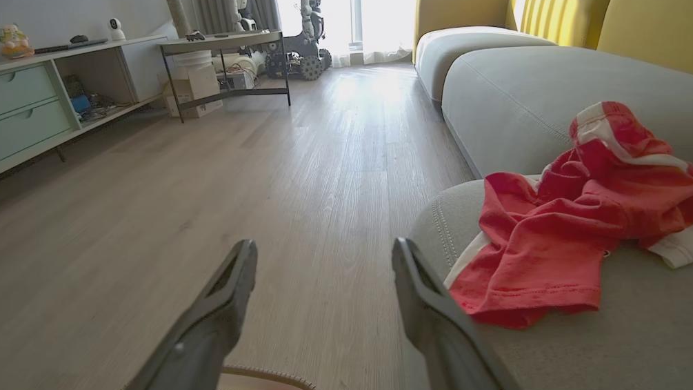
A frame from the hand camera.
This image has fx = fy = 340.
Tell me the distance from the camera to the point at 665,132. Answer: Approximately 0.63 m.
Tell me the distance from the camera to the point at 605,333. Answer: Approximately 0.26 m.
Tell me the distance from the camera to the point at 205,141. Answer: Approximately 1.90 m.
Tell me the distance from the camera to the point at 108,55. Answer: Approximately 1.96 m.
Tell me the distance from the camera to the point at 548,335. Answer: Approximately 0.27 m.
